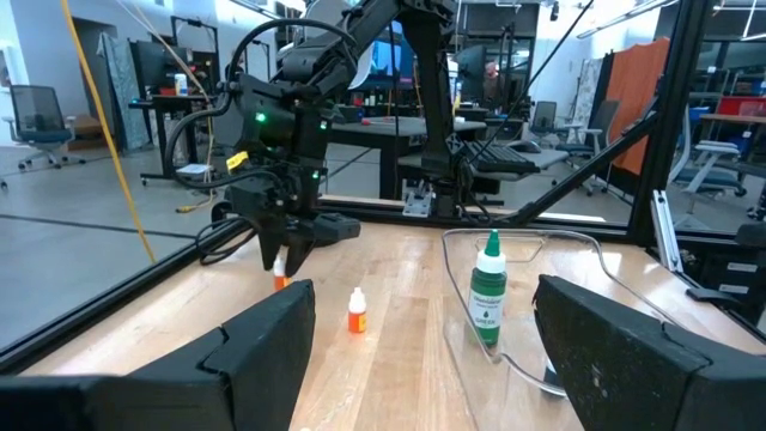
**Check the distance from my fingertips to the green-tipped bottle at (487, 277). Round it.**
The distance from the fingertips to the green-tipped bottle at (487, 277) is 0.30 metres.

**In this picture, the tiny bottle at (357, 304) is left of the gripper or right?**
Relative to the end effector, the tiny bottle at (357, 304) falls on the left.

**by how far is the tiny bottle at (357, 304) above or below the gripper axis in the wrist cam image
Round it.**
Aligning the fingers with the tiny bottle at (357, 304), as seen in the wrist camera, takes a vertical move of 0.18 metres down.

**How much more forward travel do the fingers need to be level with the tiny bottle at (357, 304)? Round it.**
Looking down the gripper's axis, the fingertips are behind the tiny bottle at (357, 304) by 0.28 metres.

